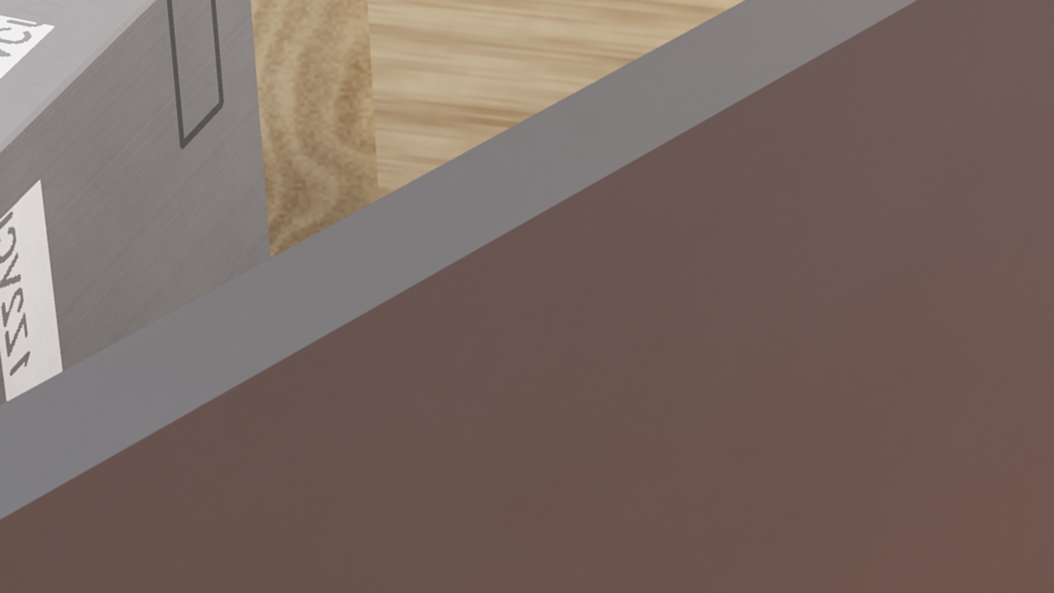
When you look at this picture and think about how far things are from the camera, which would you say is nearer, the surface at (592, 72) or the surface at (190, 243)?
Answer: The surface at (190, 243).
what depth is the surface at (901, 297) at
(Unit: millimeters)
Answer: 614 millimeters.
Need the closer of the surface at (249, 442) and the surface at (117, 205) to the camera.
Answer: The surface at (249, 442).
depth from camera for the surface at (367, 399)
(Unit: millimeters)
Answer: 522 millimeters.
